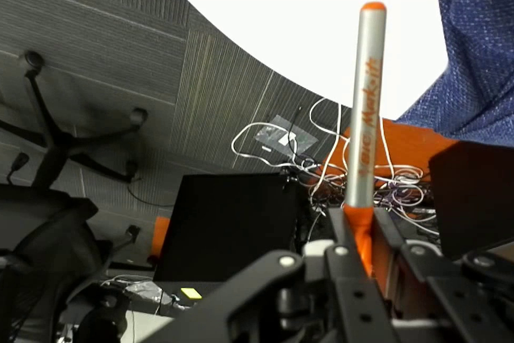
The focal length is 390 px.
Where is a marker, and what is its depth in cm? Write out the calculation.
Position in the image: (367, 116)
Opposite edges: (349, 138), (376, 139)
Size in the image = sqrt((376 - 349)^2 + (139 - 138)^2) = 27 px
Real size ≈ 1.0 cm
Distance = focal length * real size / size in the image = 390 * 1.0 / 27 = 14.4 cm
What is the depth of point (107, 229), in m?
2.425
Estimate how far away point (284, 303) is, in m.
0.118
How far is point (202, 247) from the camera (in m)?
1.589
